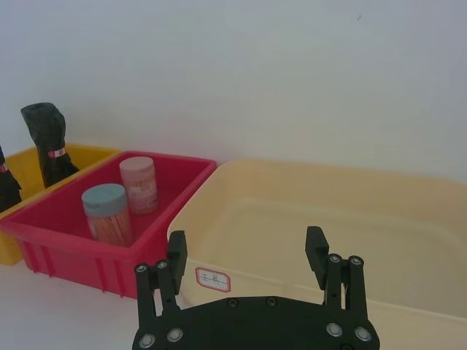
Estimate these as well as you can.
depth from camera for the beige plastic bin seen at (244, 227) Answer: 41.3 cm
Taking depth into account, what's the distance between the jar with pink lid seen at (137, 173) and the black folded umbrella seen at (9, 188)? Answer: 16.4 cm
